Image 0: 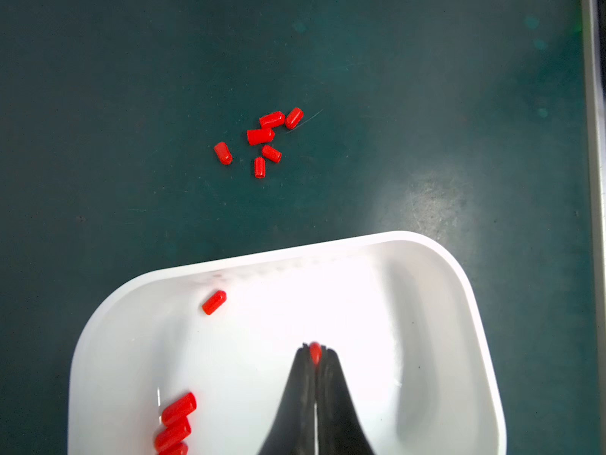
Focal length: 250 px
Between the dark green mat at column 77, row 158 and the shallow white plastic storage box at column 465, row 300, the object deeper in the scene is the dark green mat.
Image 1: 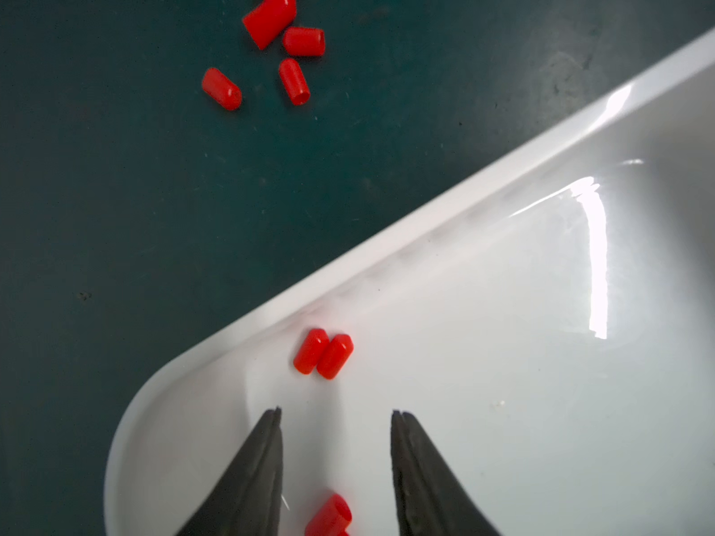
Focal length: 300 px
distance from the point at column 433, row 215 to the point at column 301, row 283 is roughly 3.5 cm
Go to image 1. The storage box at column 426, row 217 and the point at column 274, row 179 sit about 9.3 cm from each other.
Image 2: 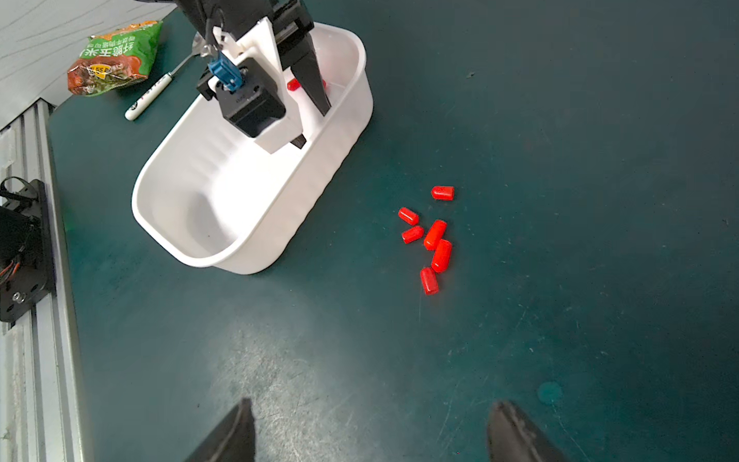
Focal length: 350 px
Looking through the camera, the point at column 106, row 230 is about 43.4 cm away.
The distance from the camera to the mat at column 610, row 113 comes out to 30.6 cm.
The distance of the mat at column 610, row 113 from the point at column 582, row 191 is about 7.8 cm.
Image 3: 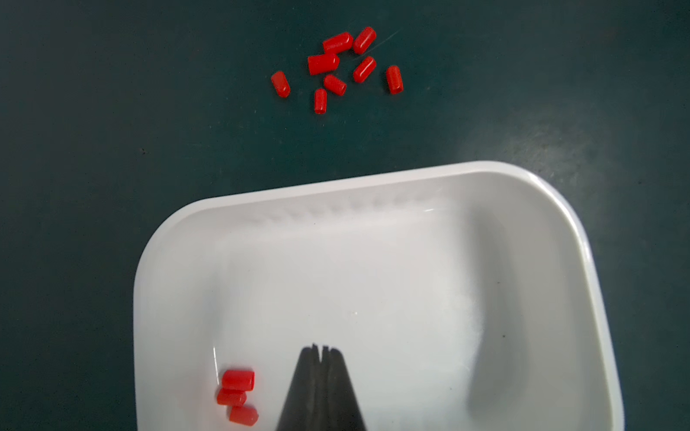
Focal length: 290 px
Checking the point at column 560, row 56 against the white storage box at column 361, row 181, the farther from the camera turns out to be the point at column 560, row 56.
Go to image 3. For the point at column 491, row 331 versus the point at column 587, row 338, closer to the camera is the point at column 587, row 338.
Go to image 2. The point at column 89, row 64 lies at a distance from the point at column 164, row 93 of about 12.0 cm.
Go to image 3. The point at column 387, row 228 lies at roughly 21.6 cm from the camera.
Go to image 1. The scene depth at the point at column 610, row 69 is 12.5 cm.
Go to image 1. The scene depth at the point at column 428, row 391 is 13.4 cm.
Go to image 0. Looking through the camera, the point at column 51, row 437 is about 19.7 cm away.
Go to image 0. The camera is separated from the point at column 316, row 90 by 25.5 cm.
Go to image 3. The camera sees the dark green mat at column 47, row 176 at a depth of 22.5 cm.
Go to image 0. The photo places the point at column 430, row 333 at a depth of 21.2 cm.
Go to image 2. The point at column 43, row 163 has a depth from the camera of 53.2 cm.
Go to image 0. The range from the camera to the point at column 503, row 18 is 28.3 cm.
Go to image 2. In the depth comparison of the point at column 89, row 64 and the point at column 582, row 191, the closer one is the point at column 582, row 191.
